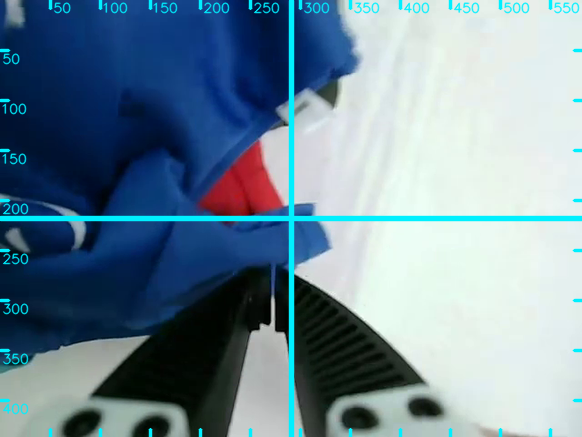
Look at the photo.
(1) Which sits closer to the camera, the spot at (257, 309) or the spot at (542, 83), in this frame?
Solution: the spot at (257, 309)
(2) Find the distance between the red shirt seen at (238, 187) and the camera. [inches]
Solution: around 6.2 inches
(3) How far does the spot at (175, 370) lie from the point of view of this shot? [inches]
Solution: around 3.4 inches
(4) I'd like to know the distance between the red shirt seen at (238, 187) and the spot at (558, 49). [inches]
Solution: around 5.1 inches
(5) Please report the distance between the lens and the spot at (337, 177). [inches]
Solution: around 6.7 inches
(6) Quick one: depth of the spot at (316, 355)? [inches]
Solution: around 3.5 inches
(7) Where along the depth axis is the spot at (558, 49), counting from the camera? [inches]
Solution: around 5.9 inches
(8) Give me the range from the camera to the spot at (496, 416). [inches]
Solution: around 8.7 inches
